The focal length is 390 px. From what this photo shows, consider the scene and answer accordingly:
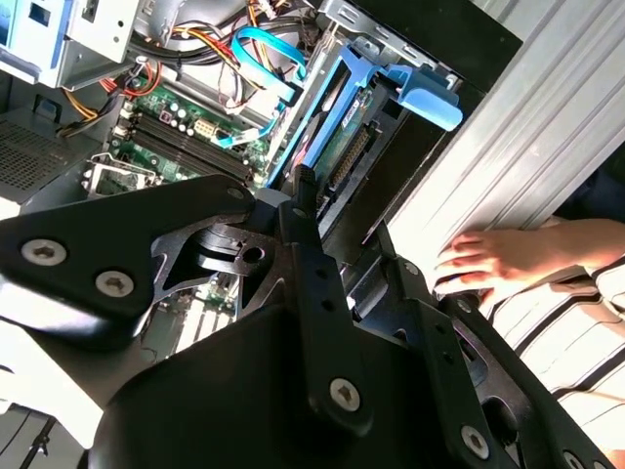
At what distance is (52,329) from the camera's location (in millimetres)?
64

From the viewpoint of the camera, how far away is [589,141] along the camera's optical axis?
1.468 feet

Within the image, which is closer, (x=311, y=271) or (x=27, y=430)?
(x=311, y=271)

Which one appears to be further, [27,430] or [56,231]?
[27,430]

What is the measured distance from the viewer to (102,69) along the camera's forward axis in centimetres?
30.7

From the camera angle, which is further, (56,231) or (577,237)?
(577,237)

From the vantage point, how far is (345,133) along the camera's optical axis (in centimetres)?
15.0

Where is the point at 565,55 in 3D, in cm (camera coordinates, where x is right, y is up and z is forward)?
(26.8, 18.7, 40.1)

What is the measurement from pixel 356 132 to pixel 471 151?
0.364 m

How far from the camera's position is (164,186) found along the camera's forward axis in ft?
0.325

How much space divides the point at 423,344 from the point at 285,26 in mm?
306

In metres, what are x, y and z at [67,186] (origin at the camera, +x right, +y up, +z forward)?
(-0.243, 0.046, 0.382)

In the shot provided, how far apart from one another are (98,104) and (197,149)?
0.113 meters

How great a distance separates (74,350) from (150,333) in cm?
40.9

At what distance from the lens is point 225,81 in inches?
15.82

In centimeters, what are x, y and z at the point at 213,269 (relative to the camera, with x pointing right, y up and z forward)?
(-2.9, -1.1, 11.5)

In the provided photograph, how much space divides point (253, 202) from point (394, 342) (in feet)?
0.189

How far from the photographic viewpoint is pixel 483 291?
0.501 meters

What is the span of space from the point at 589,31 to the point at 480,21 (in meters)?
0.255

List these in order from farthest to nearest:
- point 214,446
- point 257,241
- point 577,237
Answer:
point 577,237
point 257,241
point 214,446

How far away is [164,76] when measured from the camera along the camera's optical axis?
0.395 metres

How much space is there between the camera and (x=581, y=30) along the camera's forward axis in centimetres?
39.0

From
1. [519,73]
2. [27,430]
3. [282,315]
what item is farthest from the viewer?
[27,430]
